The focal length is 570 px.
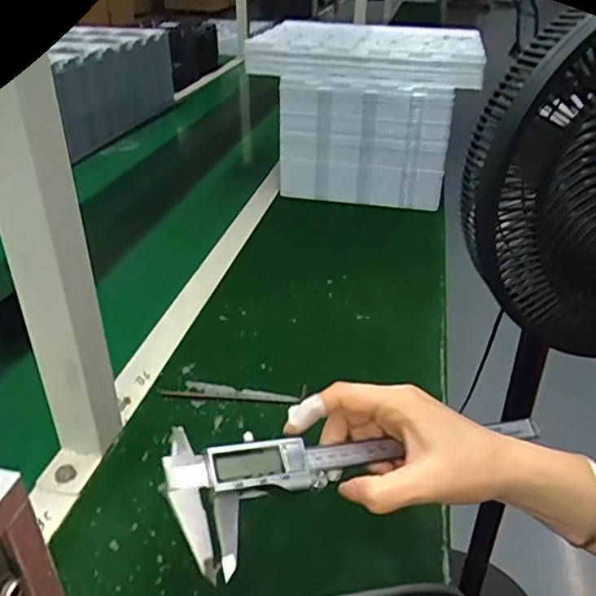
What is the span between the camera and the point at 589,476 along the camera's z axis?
0.338 m

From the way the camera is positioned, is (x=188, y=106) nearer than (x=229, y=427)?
No

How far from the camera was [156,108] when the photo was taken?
1.535m

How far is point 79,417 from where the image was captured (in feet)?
1.535

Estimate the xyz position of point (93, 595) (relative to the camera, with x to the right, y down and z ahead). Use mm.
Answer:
(-143, 208, 395)

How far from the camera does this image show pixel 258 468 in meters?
0.326

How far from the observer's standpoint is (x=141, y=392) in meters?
0.567

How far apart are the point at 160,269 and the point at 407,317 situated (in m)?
0.397

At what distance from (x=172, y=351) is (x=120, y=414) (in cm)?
10.6

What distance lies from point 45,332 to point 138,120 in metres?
1.148

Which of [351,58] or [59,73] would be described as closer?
[351,58]

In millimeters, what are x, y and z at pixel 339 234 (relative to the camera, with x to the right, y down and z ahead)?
(71, -110, 975)

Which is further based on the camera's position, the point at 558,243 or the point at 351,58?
the point at 351,58

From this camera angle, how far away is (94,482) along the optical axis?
47.4 cm

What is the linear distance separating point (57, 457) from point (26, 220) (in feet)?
0.721

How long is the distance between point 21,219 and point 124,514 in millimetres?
240

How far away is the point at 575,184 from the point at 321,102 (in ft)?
1.689

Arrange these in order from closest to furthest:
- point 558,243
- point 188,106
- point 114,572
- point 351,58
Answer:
point 114,572, point 558,243, point 351,58, point 188,106

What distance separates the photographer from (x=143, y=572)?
0.409 metres

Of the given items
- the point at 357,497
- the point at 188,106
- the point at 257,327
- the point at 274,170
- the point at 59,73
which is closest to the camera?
the point at 357,497

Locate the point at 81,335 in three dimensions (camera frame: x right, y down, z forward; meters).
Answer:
(-0.165, 0.028, 0.433)

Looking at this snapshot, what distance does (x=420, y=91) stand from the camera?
0.878 m

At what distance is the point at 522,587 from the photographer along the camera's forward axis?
1145 millimetres
